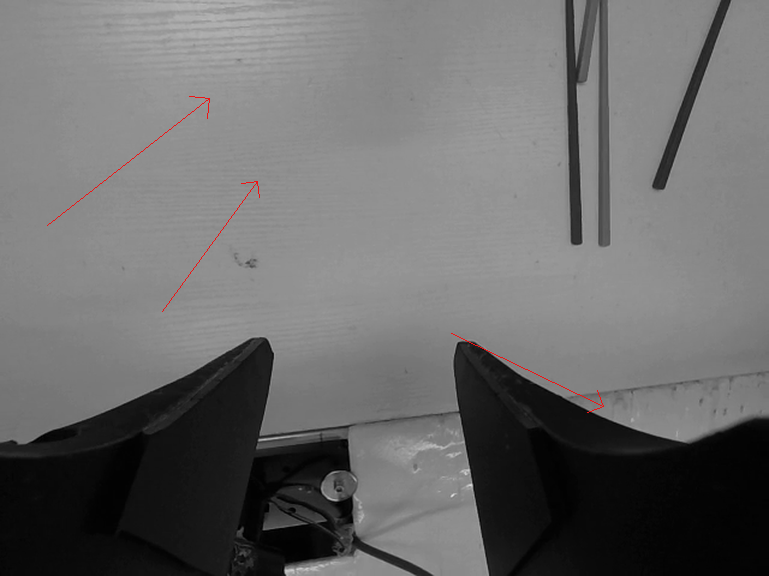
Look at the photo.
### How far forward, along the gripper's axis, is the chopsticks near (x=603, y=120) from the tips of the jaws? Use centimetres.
The remaining forward travel before the fingers are even with the chopsticks near (x=603, y=120) is 23.0 centimeters.

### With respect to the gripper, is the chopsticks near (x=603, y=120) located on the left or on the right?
To line up with the chopsticks near (x=603, y=120), the gripper must shift right.

